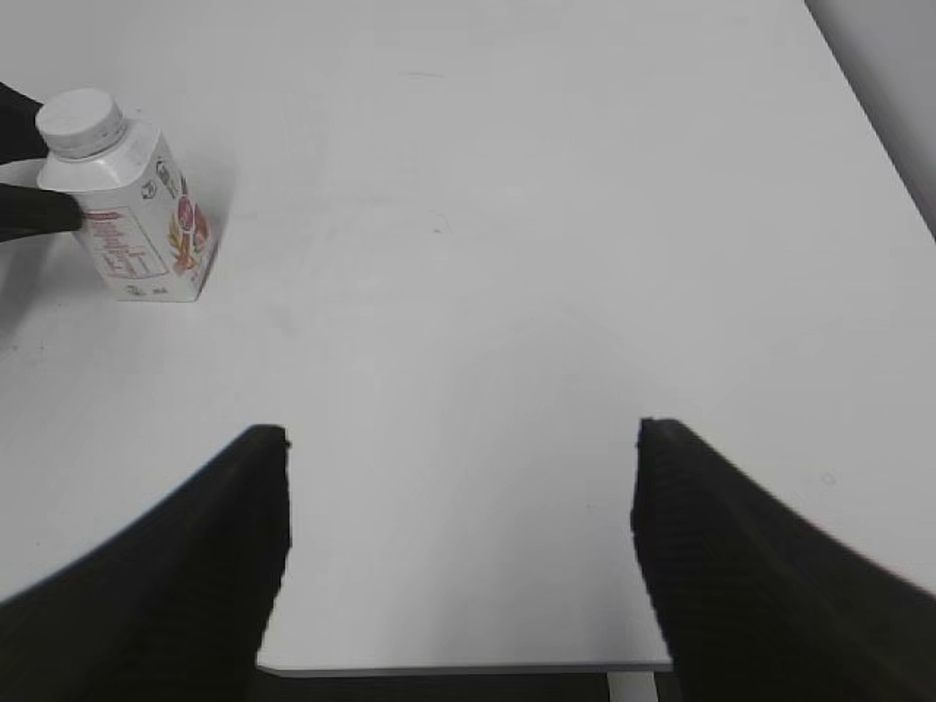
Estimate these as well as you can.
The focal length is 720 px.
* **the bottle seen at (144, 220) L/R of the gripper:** left
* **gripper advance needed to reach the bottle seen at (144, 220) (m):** 0.289
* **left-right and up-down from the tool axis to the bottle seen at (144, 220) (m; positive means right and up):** -0.170, -0.038
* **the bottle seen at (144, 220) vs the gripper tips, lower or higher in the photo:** higher
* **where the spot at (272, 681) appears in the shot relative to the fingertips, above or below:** below
